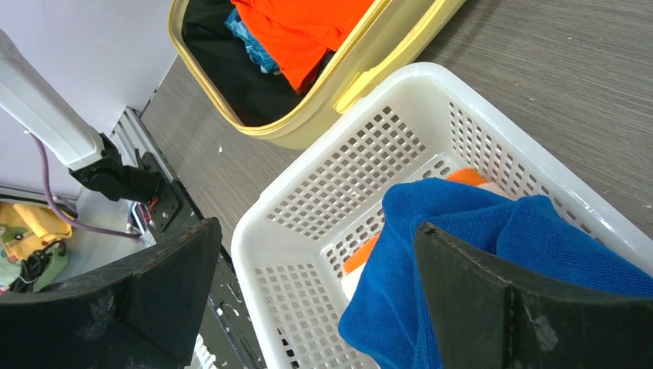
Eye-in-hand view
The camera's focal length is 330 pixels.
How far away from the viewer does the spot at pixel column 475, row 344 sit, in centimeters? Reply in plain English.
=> Looking through the camera, the spot at pixel column 475, row 344 is about 9 cm away.
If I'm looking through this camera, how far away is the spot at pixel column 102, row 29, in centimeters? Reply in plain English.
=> The depth of the spot at pixel column 102, row 29 is 71 cm.
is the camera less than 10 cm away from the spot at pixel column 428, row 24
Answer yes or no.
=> No.
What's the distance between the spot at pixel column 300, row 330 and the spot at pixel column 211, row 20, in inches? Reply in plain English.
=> The real-world distance between the spot at pixel column 300, row 330 and the spot at pixel column 211, row 20 is approximately 20 in.
